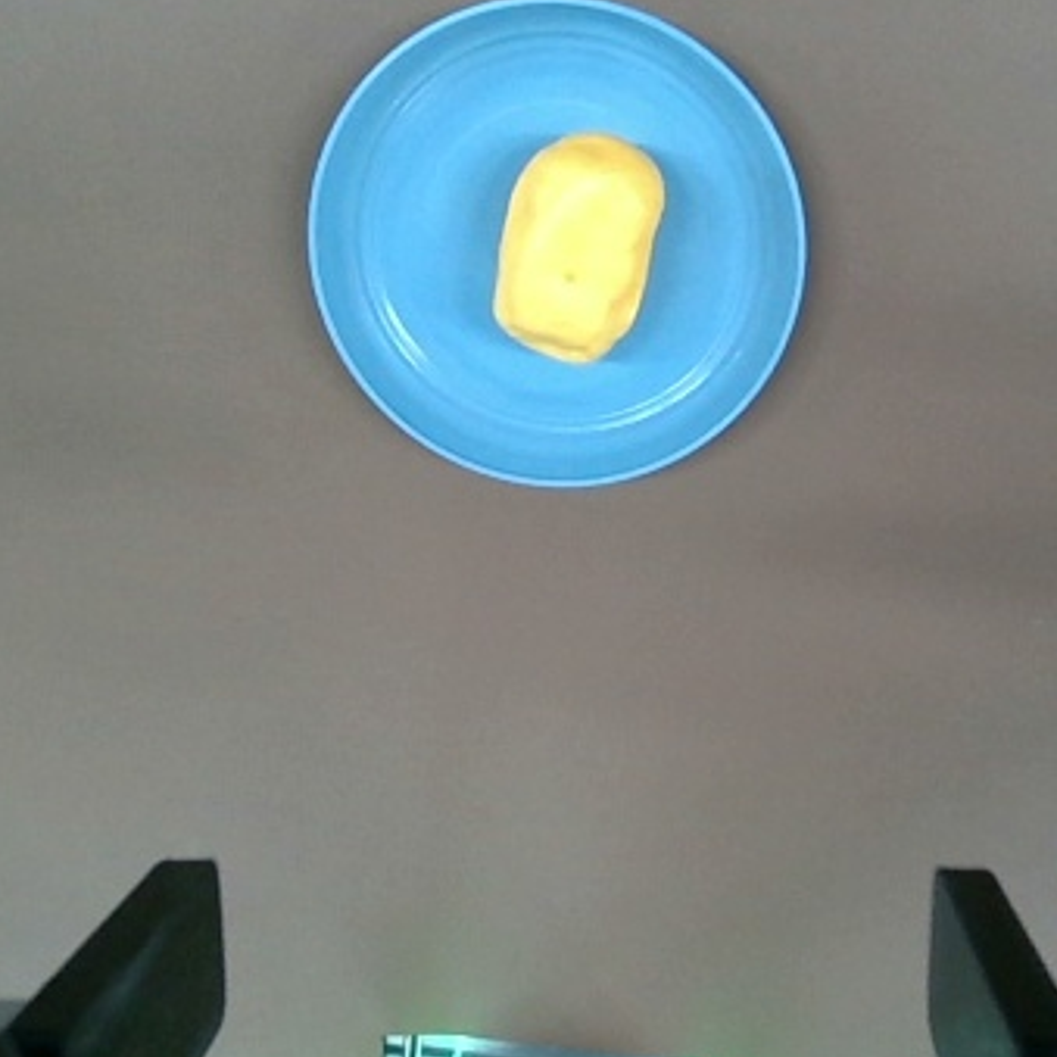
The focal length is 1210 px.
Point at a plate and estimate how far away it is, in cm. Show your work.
Position in the image: (506, 76)
Edges: (310, 240), (802, 240)
Size in the image = 802 − 310 = 492 px
Actual size ≈ 19.9 cm
Depth = focal length × actual size / size in the image = 1210 × 19.9 / 492 = 48.9 cm
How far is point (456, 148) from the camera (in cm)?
48.8
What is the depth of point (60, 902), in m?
0.636
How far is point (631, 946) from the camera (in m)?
0.641
